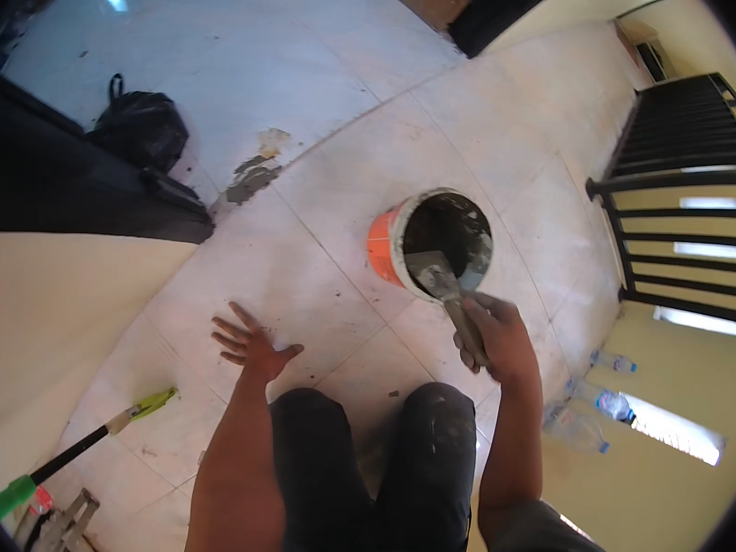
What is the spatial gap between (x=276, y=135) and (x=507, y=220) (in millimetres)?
597

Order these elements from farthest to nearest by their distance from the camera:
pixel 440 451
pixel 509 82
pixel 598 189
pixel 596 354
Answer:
pixel 596 354 → pixel 598 189 → pixel 509 82 → pixel 440 451

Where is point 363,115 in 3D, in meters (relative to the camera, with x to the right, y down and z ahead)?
(-0.009, -0.349, 0.551)

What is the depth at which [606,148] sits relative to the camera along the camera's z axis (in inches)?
31.88

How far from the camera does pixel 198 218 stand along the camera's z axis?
0.40 meters

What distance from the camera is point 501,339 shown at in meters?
0.30

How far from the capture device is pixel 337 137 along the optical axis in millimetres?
547

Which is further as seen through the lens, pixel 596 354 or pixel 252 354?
pixel 596 354

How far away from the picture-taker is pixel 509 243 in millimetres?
685

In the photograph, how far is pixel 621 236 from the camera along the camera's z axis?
752 mm

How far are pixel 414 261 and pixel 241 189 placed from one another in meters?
0.36

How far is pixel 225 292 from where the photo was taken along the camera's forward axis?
1.695ft

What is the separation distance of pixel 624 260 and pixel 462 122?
87.4 cm

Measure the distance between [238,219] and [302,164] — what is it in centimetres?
17.0

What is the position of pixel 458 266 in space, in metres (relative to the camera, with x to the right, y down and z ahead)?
(0.177, -0.018, 0.536)

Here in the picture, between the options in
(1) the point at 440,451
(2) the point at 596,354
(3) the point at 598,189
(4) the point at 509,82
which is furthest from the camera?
(2) the point at 596,354

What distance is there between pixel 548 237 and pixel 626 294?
63.2 cm

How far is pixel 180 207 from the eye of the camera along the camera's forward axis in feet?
1.07

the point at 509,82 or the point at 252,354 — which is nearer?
the point at 252,354

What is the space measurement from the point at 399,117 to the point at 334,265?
14.55 inches

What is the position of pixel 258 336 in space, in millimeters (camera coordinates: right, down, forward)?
(-215, 118, 520)

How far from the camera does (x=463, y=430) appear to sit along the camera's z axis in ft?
1.63
